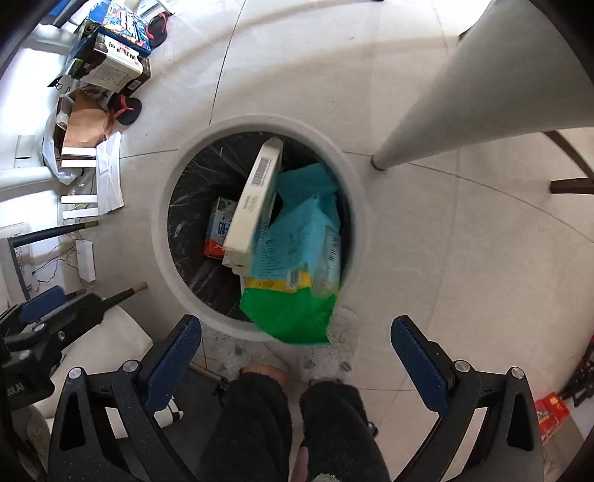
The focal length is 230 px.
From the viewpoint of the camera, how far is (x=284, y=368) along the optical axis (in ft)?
1.701

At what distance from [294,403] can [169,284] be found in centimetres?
52.3

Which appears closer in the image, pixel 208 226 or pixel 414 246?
pixel 208 226

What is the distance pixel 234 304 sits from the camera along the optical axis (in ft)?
0.904

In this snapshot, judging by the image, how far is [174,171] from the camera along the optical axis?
0.210 meters

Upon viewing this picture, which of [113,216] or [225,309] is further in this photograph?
[113,216]

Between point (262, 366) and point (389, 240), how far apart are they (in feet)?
1.321

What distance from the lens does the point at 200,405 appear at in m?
0.486

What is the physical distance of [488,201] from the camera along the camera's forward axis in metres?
0.370

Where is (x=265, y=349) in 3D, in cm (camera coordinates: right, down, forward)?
(-7.2, 23.4, 50.9)

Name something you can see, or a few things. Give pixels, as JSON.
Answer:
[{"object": "bin", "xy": [356, 208]}]

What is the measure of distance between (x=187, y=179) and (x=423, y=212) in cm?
41.9

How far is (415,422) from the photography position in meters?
0.513

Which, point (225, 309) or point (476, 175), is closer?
point (225, 309)

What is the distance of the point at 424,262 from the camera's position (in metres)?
0.426

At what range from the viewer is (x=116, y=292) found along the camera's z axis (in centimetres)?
60.2

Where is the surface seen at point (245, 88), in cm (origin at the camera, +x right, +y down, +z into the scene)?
(-11.3, -36.4, 41.0)

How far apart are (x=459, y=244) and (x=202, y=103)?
670 millimetres
